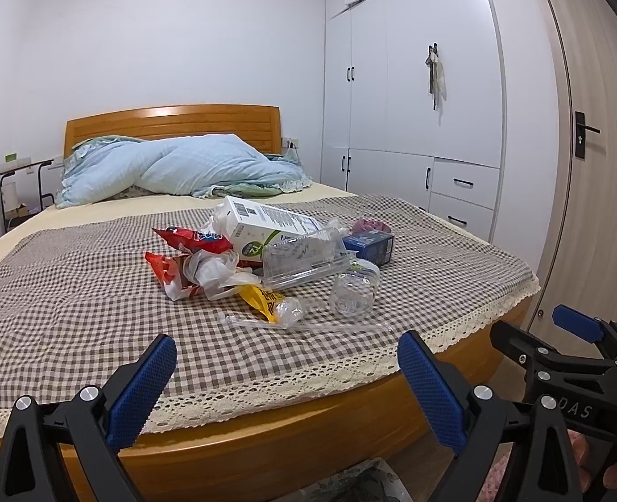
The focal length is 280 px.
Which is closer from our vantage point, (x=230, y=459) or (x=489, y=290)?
(x=230, y=459)

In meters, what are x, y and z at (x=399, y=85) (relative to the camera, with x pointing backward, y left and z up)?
(-1.473, -0.605, 1.057)

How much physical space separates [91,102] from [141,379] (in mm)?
2397

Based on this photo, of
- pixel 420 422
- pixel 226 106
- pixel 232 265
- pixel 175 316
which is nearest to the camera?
pixel 175 316

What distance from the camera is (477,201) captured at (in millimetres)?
1191

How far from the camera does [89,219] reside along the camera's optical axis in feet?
2.731

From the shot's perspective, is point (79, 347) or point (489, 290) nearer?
point (79, 347)

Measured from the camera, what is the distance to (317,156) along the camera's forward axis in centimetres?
245.3

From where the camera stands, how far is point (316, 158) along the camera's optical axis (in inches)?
96.65

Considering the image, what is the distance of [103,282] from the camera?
393mm

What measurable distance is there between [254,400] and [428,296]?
0.336 meters

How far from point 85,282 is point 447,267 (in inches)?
29.40

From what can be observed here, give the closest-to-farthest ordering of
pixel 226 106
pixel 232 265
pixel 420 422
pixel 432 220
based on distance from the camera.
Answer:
pixel 232 265 < pixel 420 422 < pixel 432 220 < pixel 226 106

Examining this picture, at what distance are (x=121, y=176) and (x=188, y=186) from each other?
1.459 feet

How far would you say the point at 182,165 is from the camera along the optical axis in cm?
122.5

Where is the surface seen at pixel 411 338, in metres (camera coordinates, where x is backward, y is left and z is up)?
(-0.102, -0.042, -0.035)

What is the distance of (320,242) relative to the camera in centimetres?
46.1

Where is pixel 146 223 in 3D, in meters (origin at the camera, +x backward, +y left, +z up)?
(-0.776, 0.520, 0.094)

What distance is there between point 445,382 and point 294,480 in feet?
1.185

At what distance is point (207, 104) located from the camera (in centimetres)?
183.0

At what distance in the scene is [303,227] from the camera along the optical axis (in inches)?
18.58

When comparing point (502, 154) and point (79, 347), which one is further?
point (502, 154)

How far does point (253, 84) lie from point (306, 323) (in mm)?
2258
